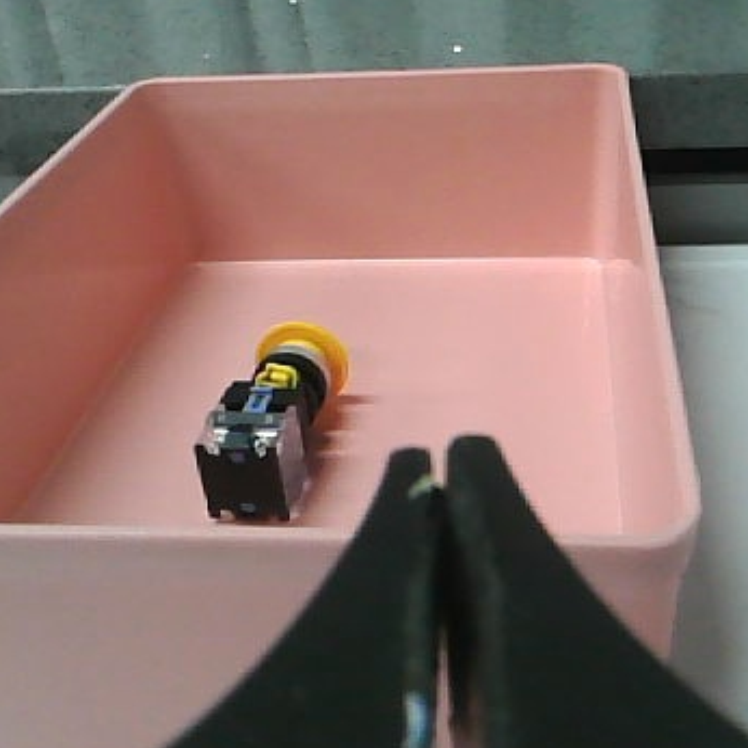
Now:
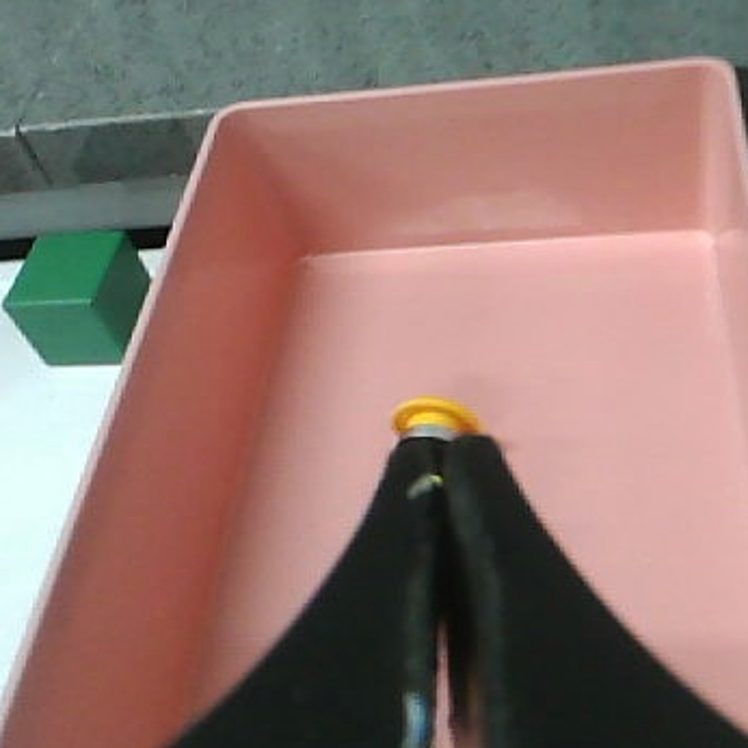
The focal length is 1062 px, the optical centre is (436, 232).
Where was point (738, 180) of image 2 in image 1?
[620, 140]
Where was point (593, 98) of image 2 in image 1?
[493, 93]
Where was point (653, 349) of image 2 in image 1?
[535, 334]
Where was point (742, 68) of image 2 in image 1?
[634, 77]
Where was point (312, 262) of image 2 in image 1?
[202, 267]
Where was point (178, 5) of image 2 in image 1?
[116, 33]
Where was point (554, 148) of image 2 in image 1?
[454, 146]
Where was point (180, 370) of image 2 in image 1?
[42, 266]
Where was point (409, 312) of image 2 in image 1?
[294, 301]
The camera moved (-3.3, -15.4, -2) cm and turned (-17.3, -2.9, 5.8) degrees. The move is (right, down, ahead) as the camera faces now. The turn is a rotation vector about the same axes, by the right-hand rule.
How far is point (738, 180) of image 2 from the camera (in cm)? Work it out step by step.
Match in image 1: (620, 140)
Lens distortion: small
With the camera's turn undone = (620, 140) rotated by (17.3, 2.9, -5.8) degrees = (665, -228)
Parallax in y = -228 - 180 = -408 px
Pixels from centre = -228 - 232 = -460 px
Depth = (focal length × move down - pixels from centre × move ahead) / parallax = (1062 × (-15.4) - (-460) × (-2)) / (-408) = (-16354.8 - 920) / (-408) = -17274.8 / (-408) = 42.3 cm
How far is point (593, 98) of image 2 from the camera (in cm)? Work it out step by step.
Match in image 1: (493, 93)
Lens distortion: small
With the camera's turn undone = (493, 93) rotated by (17.3, 2.9, -5.8) degrees = (522, -267)
Parallax in y = -267 - 98 = -365 px
Pixels from centre = -267 - 232 = -499 px
Depth = (focal length × move down - pixels from centre × move ahead) / parallax = (1062 × (-15.4) - (-499) × (-2)) / (-365) = (-16354.8 - 998) / (-365) = -17352.8 / (-365) = 47.5 cm
